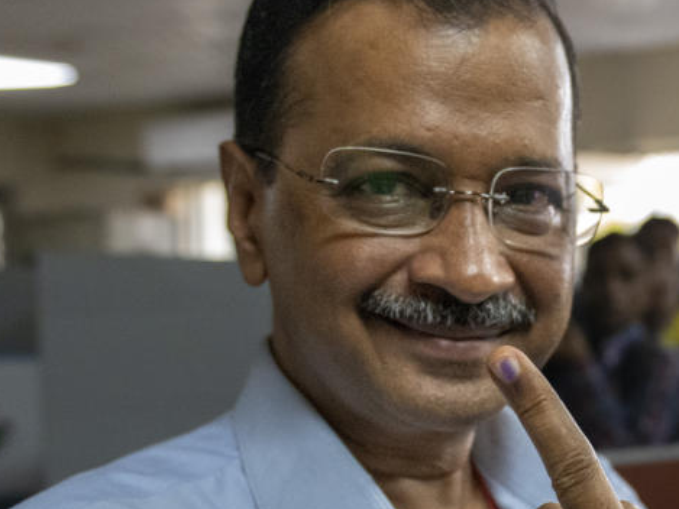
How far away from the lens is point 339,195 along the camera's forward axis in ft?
2.64

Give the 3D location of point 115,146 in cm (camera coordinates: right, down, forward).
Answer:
(-161, -77, 845)

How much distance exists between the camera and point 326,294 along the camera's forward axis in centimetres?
81

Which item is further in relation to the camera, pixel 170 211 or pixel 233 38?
pixel 170 211

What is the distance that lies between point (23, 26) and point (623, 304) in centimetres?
383

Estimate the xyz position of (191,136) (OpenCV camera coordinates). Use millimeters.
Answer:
(-886, -705, 7072)

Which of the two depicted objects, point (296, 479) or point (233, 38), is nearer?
point (296, 479)

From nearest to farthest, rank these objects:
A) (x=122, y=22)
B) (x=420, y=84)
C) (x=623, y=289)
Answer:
1. (x=420, y=84)
2. (x=623, y=289)
3. (x=122, y=22)

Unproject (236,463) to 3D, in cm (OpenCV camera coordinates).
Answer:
(-7, 15, 84)

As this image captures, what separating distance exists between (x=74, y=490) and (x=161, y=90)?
6.86 metres

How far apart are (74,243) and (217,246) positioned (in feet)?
3.28

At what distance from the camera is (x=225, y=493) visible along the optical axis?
31.7 inches

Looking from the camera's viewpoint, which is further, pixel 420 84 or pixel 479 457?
pixel 479 457

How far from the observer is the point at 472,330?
81cm

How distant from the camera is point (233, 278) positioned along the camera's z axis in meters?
1.59

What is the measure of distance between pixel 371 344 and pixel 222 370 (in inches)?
31.6

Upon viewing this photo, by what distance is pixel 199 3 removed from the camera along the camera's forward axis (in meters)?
5.12

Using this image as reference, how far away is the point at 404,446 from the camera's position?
35.1 inches

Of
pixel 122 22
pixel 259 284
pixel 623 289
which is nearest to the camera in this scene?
pixel 259 284

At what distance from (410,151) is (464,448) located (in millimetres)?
268

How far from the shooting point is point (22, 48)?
605 centimetres

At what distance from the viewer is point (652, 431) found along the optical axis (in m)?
2.34

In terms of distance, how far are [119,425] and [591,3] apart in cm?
419
